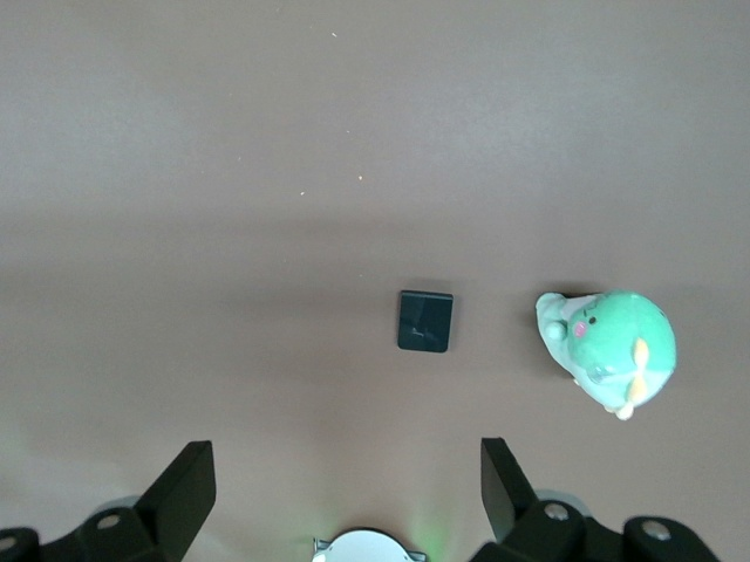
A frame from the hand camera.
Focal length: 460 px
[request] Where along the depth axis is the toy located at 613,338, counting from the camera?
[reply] 44.6 cm.
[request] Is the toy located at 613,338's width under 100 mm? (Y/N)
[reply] N.
